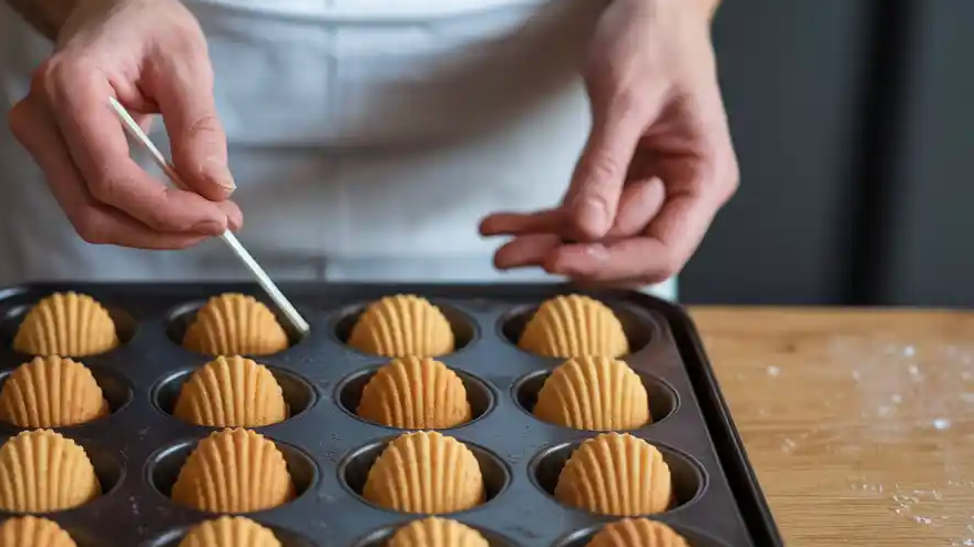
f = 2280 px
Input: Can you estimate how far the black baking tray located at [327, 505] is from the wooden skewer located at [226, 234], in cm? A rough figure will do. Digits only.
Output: 16
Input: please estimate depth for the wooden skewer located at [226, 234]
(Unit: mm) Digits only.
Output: 1074
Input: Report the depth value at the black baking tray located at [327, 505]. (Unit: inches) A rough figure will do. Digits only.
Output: 38
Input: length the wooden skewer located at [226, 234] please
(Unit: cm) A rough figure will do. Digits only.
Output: 15
